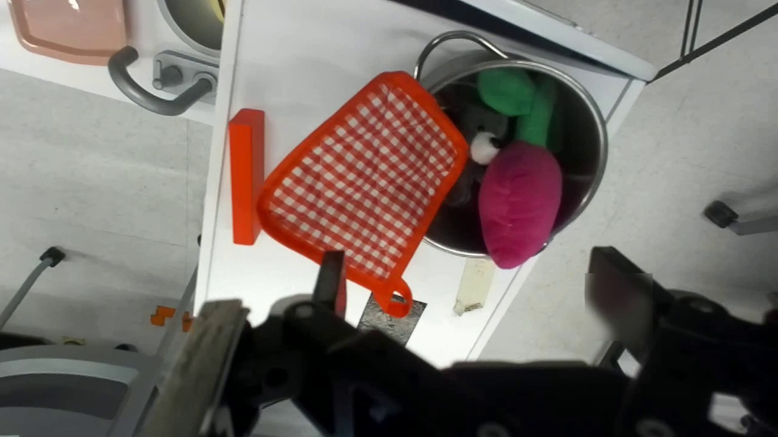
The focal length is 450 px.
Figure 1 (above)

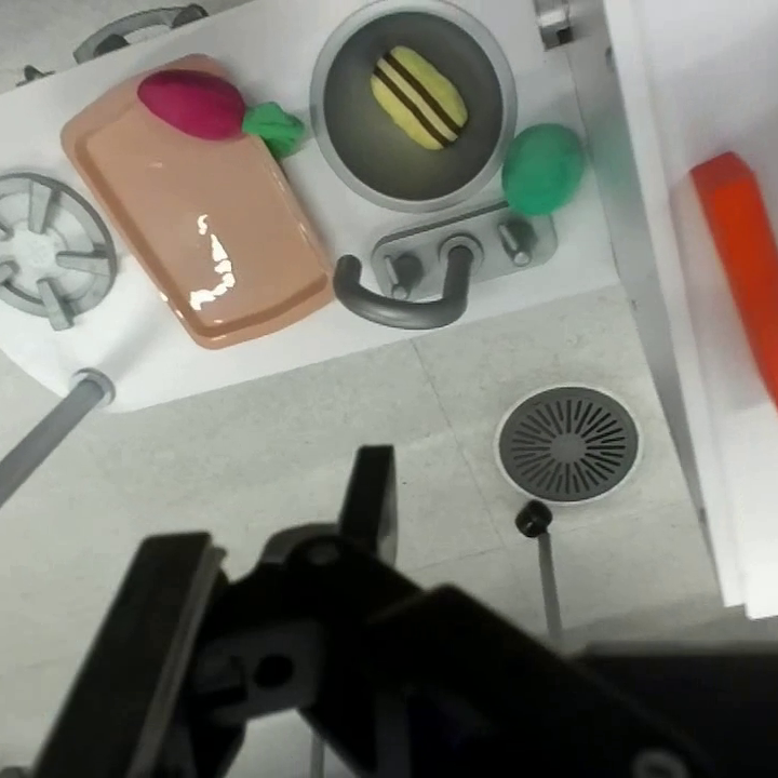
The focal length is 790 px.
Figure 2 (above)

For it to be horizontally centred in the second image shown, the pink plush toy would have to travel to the right.
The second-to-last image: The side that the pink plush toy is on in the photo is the right.
